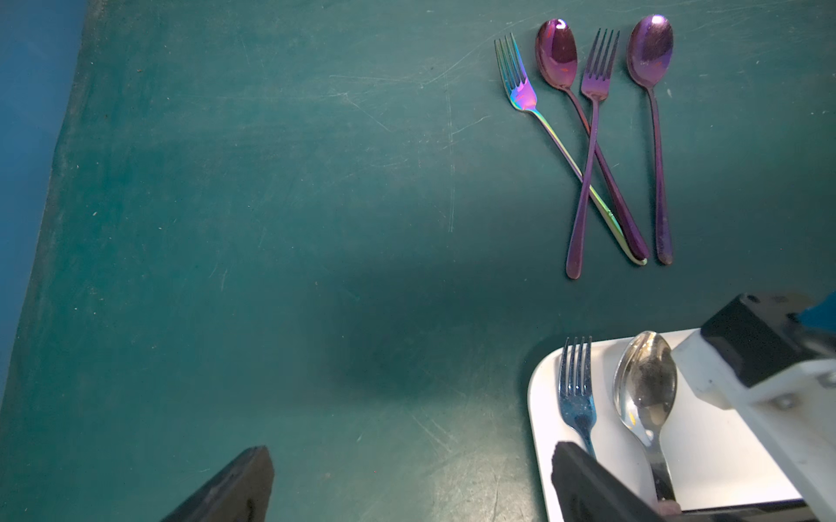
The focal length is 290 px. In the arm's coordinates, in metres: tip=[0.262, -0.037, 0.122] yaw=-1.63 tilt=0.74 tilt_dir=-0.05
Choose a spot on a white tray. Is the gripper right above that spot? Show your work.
White tray: pixel (724, 470)
Going straight down, the gripper lands at: (416, 390)
Offset right in the image: about 0.198 m
Offset up in the image: about -0.045 m
Image right, in the arm's axes = (cos(yaw), sin(yaw)) = (cos(-1.63), sin(-1.63)) = (-0.059, -0.998)
Image up, in the arm's axes = (-sin(yaw), cos(yaw)) = (0.998, -0.059)
Move = offset right * image right + offset up * image up = 0.198 * (-0.059, -0.998) + (-0.045) * (0.998, -0.059) = (-0.057, -0.195) m
Target = tip + move = (0.262, -0.037) + (-0.057, -0.195) = (0.205, -0.232) m
Length of the move = sqrt((-0.057)^2 + (-0.195)^2) = 0.203 m
Lined up (within 0.02 m)? 0.203 >= 0.02, so no
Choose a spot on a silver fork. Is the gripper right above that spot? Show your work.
Silver fork: pixel (576, 401)
Going straight down, the gripper lands at: (416, 390)
Offset right in the image: about 0.107 m
Offset up in the image: about -0.006 m
Image right, in the arm's axes = (cos(yaw), sin(yaw)) = (cos(-1.63), sin(-1.63)) = (-0.059, -0.998)
Image up, in the arm's axes = (-sin(yaw), cos(yaw)) = (0.998, -0.059)
Move = offset right * image right + offset up * image up = 0.107 * (-0.059, -0.998) + (-0.006) * (0.998, -0.059) = (-0.012, -0.106) m
Target = tip + move = (0.262, -0.037) + (-0.012, -0.106) = (0.250, -0.143) m
Length of the move = sqrt((-0.012)^2 + (-0.106)^2) = 0.107 m
Lined up (within 0.02 m)? 0.107 >= 0.02, so no
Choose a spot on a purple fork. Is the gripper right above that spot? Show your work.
Purple fork: pixel (602, 57)
Going straight down, the gripper lands at: (416, 390)
Offset right in the image: about 0.170 m
Offset up in the image: about 0.265 m
Image right, in the arm's axes = (cos(yaw), sin(yaw)) = (cos(-1.63), sin(-1.63)) = (-0.059, -0.998)
Image up, in the arm's axes = (-sin(yaw), cos(yaw)) = (0.998, -0.059)
Move = offset right * image right + offset up * image up = 0.170 * (-0.059, -0.998) + 0.265 * (0.998, -0.059) = (0.254, -0.185) m
Target = tip + move = (0.262, -0.037) + (0.254, -0.185) = (0.516, -0.222) m
Length of the move = sqrt(0.254^2 + (-0.185)^2) = 0.314 m
Lined up (within 0.02 m)? 0.314 >= 0.02, so no
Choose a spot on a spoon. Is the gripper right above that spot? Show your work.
Spoon: pixel (651, 38)
Going straight down, the gripper lands at: (416, 390)
Offset right in the image: about 0.203 m
Offset up in the image: about 0.265 m
Image right, in the arm's axes = (cos(yaw), sin(yaw)) = (cos(-1.63), sin(-1.63)) = (-0.059, -0.998)
Image up, in the arm's axes = (-sin(yaw), cos(yaw)) = (0.998, -0.059)
Move = offset right * image right + offset up * image up = 0.203 * (-0.059, -0.998) + 0.265 * (0.998, -0.059) = (0.252, -0.218) m
Target = tip + move = (0.262, -0.037) + (0.252, -0.218) = (0.514, -0.255) m
Length of the move = sqrt(0.252^2 + (-0.218)^2) = 0.333 m
Lined up (within 0.02 m)? 0.333 >= 0.02, so no
